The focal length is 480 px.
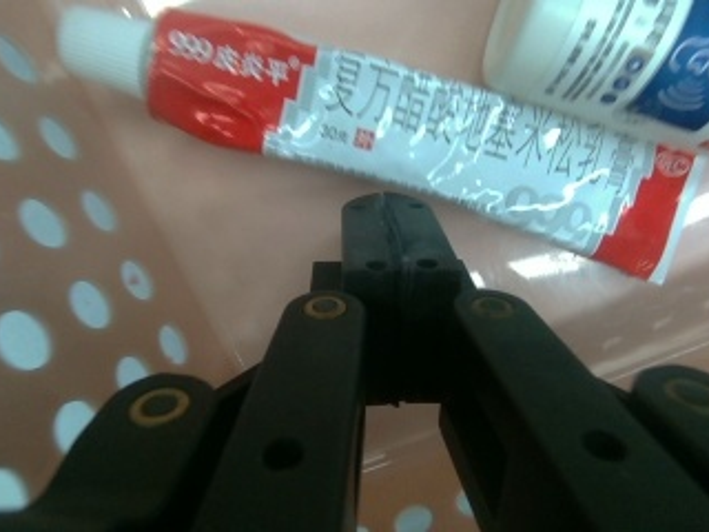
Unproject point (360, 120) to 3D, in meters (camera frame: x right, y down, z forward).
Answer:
(0.001, -0.030, 0.098)

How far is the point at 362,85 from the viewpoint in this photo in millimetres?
97

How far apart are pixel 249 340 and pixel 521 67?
86mm

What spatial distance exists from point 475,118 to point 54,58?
0.293 feet

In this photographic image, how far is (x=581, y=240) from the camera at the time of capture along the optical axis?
106mm

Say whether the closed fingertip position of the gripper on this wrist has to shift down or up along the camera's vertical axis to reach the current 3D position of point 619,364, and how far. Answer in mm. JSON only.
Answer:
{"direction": "down", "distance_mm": 30}

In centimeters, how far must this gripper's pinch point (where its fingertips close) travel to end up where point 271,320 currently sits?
3.4

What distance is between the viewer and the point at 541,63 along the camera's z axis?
0.086 meters

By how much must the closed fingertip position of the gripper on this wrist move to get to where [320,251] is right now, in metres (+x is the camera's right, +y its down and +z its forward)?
(-0.014, 0.001, 0.009)

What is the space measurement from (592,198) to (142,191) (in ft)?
0.331

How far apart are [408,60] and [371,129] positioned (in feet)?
0.071

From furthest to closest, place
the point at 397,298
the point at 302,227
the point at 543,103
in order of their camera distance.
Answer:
the point at 302,227
the point at 543,103
the point at 397,298

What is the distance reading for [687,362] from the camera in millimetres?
121

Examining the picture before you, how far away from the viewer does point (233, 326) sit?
120 mm

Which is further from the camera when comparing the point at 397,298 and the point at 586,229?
the point at 586,229

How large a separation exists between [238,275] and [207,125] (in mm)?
37

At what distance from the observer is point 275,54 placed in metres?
0.095

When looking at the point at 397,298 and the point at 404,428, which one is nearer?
the point at 397,298

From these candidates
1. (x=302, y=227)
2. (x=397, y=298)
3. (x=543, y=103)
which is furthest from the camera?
(x=302, y=227)

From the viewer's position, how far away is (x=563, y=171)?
0.100m

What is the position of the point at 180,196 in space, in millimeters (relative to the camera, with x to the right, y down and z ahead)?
(-41, -17, 114)

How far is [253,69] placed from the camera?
0.095m

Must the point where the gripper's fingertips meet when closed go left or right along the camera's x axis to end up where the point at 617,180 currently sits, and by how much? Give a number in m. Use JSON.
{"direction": "right", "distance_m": 0.051}

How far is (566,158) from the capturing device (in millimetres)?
99

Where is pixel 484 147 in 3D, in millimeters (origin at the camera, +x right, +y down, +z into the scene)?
(27, -24, 98)

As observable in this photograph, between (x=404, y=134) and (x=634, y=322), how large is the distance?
2.98 inches
